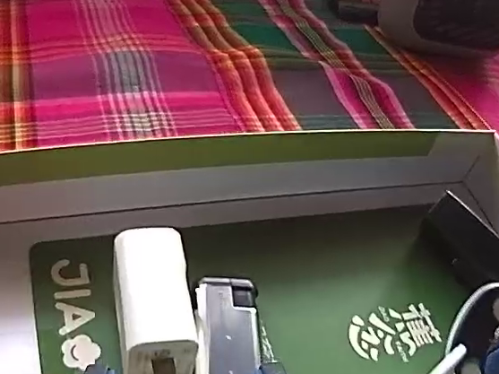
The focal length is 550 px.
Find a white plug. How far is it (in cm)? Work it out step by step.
Pixel: (153, 299)
Opposite edges: (119, 331), (194, 324)
Size in pixels = sqrt((194 - 119)^2 + (331 - 324)^2) = 75 px
Real size ≈ 2.0 cm
Distance = focal length * real size / size in pixels = 550 * 2.0 / 75 = 14.7 cm
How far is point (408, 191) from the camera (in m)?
0.24
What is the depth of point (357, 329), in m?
0.19
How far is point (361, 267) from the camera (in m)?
0.21
